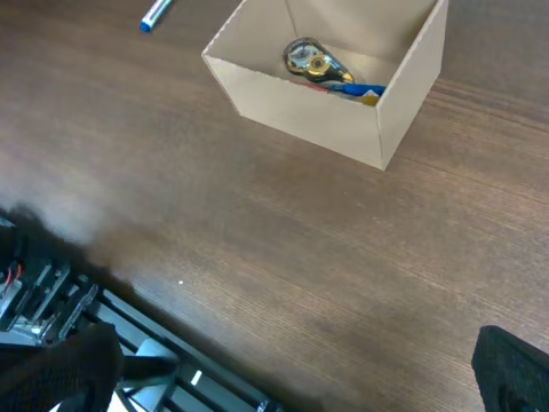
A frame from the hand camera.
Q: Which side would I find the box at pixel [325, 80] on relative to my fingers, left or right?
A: right
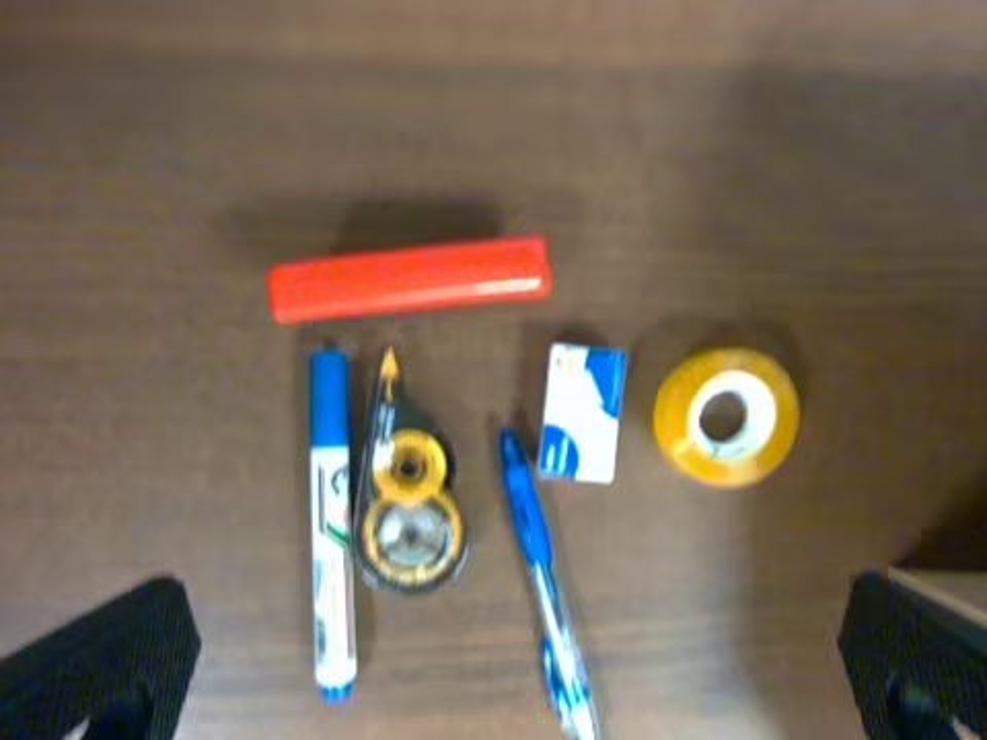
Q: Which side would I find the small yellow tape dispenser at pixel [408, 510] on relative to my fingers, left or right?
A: left
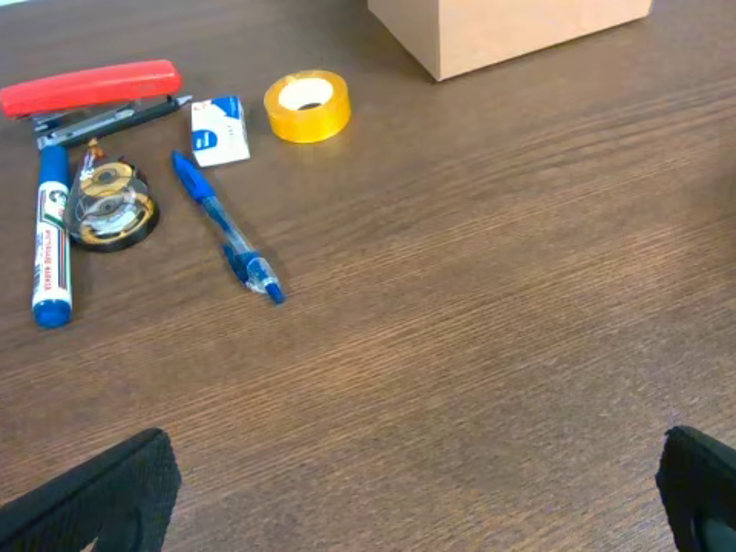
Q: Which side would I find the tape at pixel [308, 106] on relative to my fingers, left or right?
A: left
